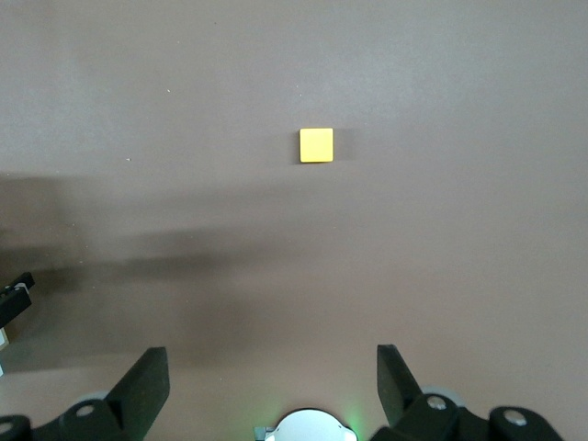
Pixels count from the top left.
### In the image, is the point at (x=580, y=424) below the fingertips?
Yes

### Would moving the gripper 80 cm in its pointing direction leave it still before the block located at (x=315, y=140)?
No

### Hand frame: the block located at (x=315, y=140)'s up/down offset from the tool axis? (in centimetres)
13.9 up

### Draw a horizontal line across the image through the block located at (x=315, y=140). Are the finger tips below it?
Yes

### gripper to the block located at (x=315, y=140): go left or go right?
right

